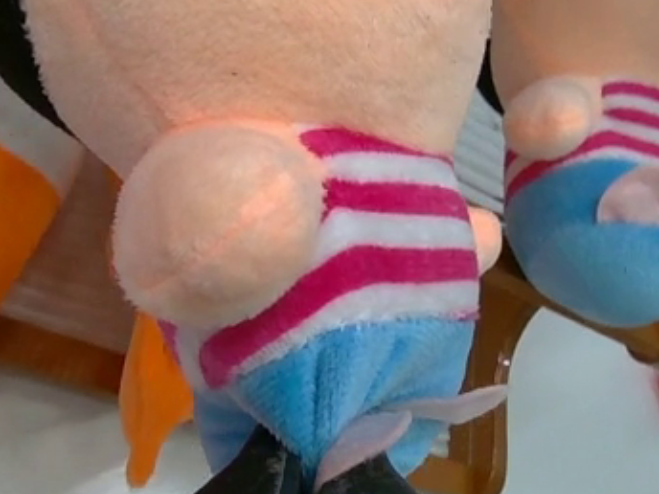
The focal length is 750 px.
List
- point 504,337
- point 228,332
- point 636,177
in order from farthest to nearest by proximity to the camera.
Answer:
point 504,337, point 636,177, point 228,332

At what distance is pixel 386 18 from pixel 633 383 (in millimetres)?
509

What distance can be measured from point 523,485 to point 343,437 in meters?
0.38

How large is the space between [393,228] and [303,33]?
0.03 metres

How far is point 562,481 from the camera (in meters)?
0.47

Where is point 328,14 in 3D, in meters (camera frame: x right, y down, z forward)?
(0.000, -0.033, 0.113)

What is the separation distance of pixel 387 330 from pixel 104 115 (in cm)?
5.4

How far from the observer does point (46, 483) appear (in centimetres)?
31.9

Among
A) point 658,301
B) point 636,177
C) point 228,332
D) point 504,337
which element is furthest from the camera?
point 504,337

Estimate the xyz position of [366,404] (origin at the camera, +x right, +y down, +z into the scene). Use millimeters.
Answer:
(6, 24, 112)

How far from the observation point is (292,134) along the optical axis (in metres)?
0.12

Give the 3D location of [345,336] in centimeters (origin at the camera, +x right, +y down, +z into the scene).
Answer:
(0.2, 1.3, 10.9)

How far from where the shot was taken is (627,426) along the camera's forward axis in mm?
528

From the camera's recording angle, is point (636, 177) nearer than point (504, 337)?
Yes

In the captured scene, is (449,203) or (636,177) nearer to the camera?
(449,203)

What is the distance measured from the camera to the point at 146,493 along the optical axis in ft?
1.11

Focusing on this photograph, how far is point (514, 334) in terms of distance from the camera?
1.421 feet

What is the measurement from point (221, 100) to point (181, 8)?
13 millimetres

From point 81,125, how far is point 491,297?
0.36 meters

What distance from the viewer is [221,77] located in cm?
11.3

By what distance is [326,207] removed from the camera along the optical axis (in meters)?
0.11

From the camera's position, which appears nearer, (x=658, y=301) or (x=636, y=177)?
(x=636, y=177)

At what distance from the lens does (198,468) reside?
14.01 inches
